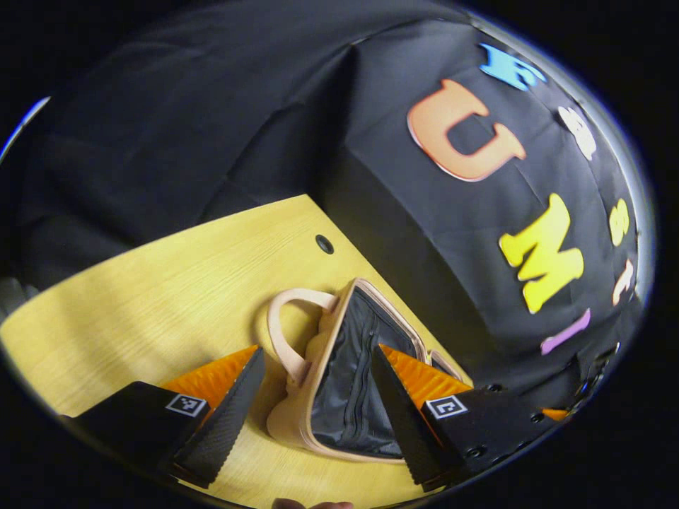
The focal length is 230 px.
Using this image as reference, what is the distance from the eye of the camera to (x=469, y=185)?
0.424m

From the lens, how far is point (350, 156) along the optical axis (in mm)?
455

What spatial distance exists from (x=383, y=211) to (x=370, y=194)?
0.052 m

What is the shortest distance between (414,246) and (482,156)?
0.988 ft

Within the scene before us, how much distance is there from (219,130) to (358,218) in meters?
0.377

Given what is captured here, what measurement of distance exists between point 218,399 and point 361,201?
482 mm

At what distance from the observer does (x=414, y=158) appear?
43.0cm

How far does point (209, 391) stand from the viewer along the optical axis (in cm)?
7.2

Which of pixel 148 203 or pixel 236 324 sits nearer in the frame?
pixel 236 324

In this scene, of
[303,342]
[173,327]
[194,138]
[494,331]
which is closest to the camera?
[173,327]

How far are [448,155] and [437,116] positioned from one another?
0.109 metres

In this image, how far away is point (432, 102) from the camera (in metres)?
0.365

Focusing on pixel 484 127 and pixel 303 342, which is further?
pixel 484 127

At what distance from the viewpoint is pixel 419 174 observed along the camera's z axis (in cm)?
44.0

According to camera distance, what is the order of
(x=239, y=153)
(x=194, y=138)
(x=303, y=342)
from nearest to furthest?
(x=303, y=342)
(x=194, y=138)
(x=239, y=153)

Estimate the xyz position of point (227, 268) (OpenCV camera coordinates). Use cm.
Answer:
(-12.3, 1.8, 22.4)

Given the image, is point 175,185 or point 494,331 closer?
point 175,185

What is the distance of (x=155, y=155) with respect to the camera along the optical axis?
0.922 ft

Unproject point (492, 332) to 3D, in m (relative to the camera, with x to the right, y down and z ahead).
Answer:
(0.478, 0.269, 0.536)

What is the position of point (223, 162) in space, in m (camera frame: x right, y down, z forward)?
(-0.250, -0.232, 0.406)

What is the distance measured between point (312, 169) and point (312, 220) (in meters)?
0.147

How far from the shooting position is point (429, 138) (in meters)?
0.404

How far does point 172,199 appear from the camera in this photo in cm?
39.3
